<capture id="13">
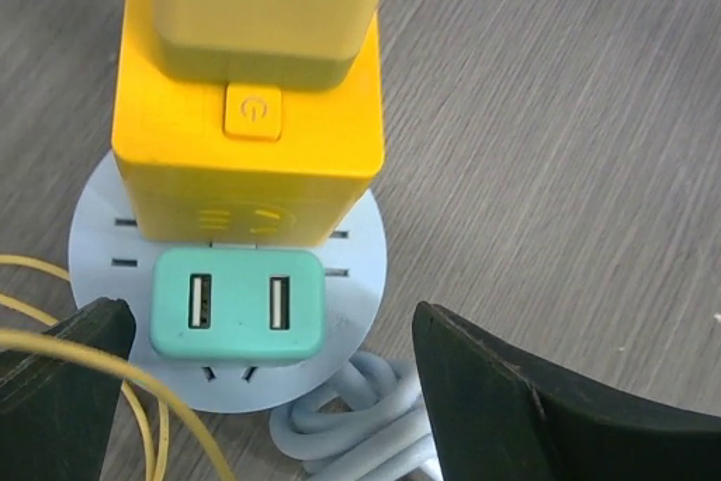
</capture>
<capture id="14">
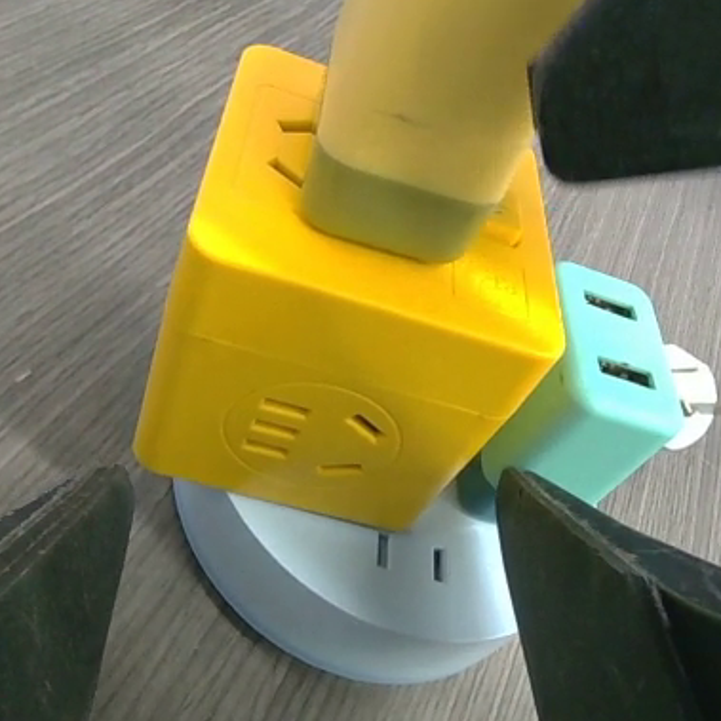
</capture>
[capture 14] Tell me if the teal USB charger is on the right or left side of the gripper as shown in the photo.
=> right
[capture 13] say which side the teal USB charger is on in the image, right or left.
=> left
